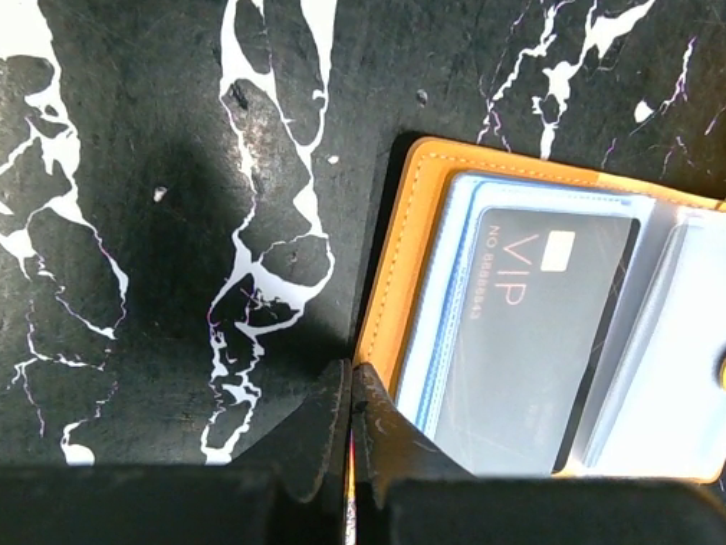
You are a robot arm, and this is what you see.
[request] In this image, which is closer: the point at (213,78) or the point at (708,476)?
[reply] the point at (213,78)
[request] Out of the point at (398,449) and the point at (108,114), which is closer in?
[reply] the point at (398,449)
[request] Quick one: depth of the point at (17,173), in m?
[reply] 0.108 m
[request] i need the depth for the point at (32,20)
(Unit: m)
[reply] 0.102 m
[request] Find the distance between the point at (347,213) and the camera. (Unit: m)
[reply] 0.137 m
[request] Distance from the point at (108,114) to the point at (32,20), in m?
[reply] 0.019 m
